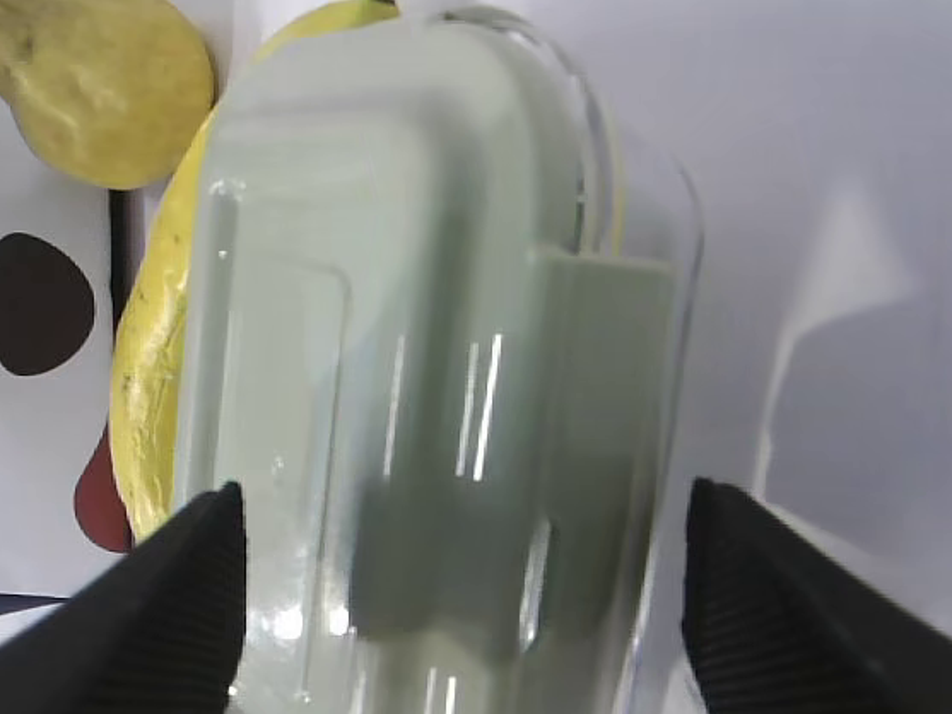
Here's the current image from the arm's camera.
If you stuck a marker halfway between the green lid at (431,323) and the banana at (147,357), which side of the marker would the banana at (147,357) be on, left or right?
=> left
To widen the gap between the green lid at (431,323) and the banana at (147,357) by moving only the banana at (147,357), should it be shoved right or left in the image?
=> left
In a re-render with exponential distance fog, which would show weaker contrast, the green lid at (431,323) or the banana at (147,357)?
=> the banana
